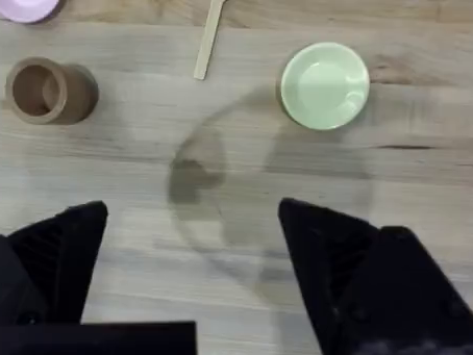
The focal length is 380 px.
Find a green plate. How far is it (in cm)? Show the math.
Location: (325, 82)
Edges: (280, 86), (369, 86)
Size in pixels = 369 - 280 = 89 px
Real size: about 7.9 cm
Distance = focal length * real size / size in pixels = 380 * 7.9 / 89 = 33.7 cm
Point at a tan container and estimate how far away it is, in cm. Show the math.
Location: (43, 82)
Edges: (5, 91), (97, 91)
Size in pixels = 97 - 5 = 92 px
Real size: about 8.4 cm
Distance = focal length * real size / size in pixels = 380 * 8.4 / 92 = 34.7 cm
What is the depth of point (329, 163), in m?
0.372
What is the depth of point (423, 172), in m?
0.364
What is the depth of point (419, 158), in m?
0.363
